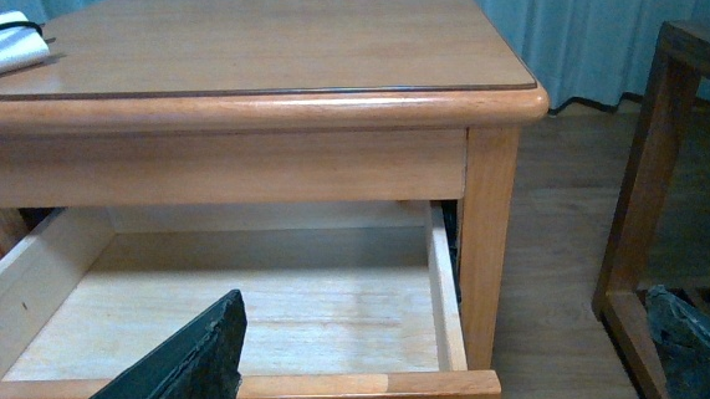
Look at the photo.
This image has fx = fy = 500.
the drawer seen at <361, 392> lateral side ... left
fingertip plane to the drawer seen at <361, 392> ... 0.082 meters
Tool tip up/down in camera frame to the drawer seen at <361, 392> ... down
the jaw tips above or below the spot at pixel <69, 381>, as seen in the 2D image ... above
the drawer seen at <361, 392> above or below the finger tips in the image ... below
